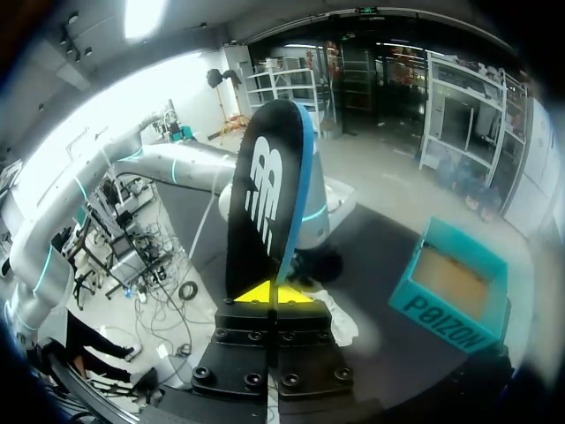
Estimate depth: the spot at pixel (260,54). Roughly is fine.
It's about 381 centimetres away.
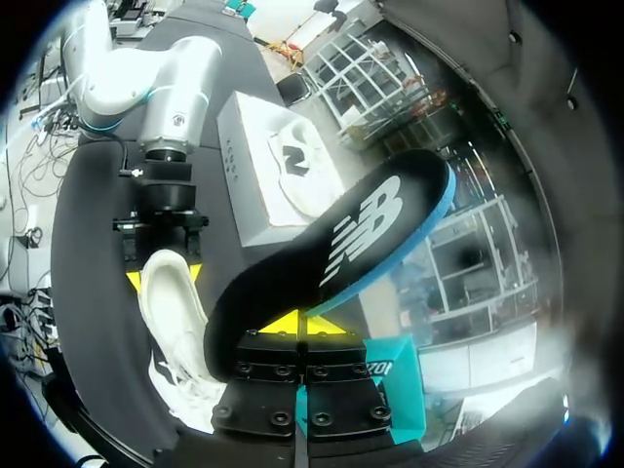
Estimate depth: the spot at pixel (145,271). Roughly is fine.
It's about 19 centimetres away.
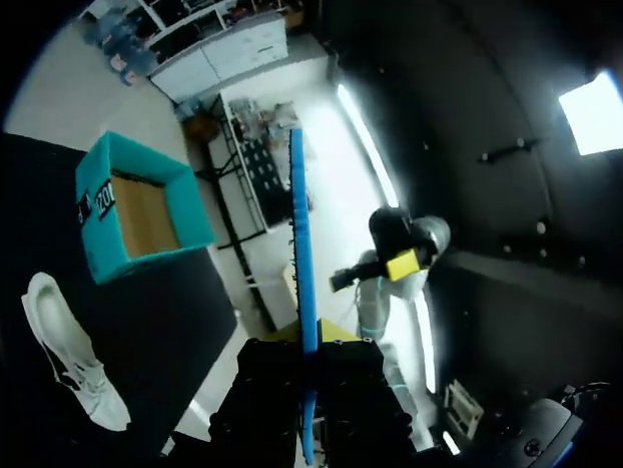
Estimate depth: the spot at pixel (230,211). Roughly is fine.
It's about 315 centimetres away.
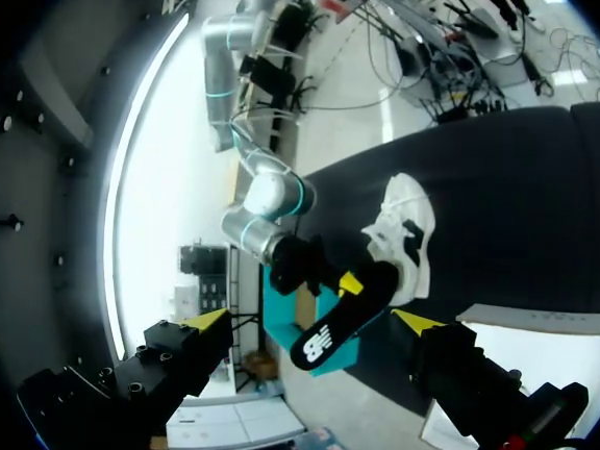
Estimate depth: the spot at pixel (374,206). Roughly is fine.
It's about 58 centimetres away.
